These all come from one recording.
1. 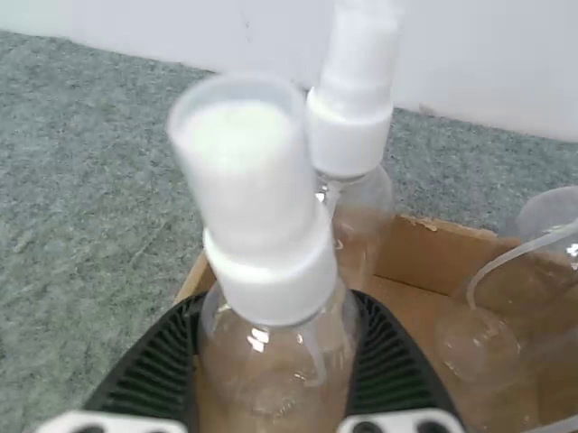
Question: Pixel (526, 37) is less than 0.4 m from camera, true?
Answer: yep

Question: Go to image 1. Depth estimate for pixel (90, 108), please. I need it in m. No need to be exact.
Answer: It's 0.30 m away.

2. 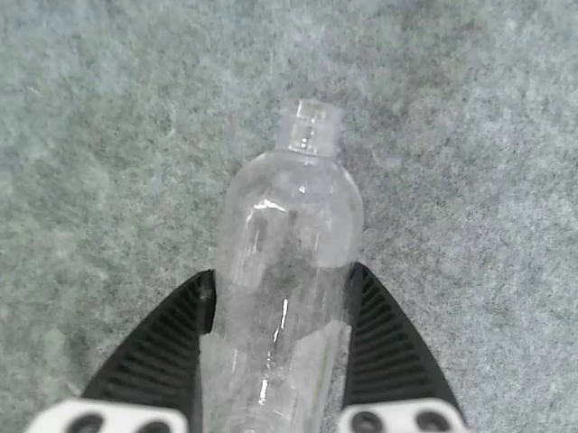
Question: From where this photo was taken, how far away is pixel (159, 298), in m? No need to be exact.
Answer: It's about 0.14 m away.

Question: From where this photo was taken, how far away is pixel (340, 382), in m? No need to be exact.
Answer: It's roughly 0.15 m from the lens.

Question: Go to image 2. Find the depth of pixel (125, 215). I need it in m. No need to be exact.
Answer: It's roughly 0.13 m from the lens.

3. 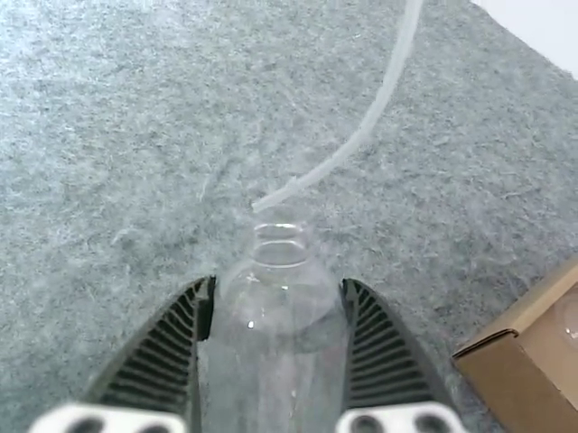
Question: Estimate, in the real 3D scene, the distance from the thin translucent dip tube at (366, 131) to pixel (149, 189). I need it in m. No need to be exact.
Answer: roughly 0.15 m

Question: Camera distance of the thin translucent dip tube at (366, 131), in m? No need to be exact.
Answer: Somewhere near 0.29 m.

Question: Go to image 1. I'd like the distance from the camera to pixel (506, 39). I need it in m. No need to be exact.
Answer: Somewhere near 0.25 m.

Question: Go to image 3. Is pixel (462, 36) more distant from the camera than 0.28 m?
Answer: yep

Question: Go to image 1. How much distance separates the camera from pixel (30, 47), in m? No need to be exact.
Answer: It's 0.34 m away.

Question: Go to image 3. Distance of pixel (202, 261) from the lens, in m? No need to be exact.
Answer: The depth is 0.22 m.

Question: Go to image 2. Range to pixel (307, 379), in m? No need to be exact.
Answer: Depth: 0.15 m.

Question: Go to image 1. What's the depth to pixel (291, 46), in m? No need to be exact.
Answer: It's about 0.30 m away.

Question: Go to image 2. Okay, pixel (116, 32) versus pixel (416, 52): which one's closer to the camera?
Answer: I'd say pixel (116, 32).

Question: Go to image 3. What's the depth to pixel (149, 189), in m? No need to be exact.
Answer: I'd estimate 0.24 m.

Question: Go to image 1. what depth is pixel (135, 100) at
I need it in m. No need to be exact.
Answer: Somewhere near 0.31 m.

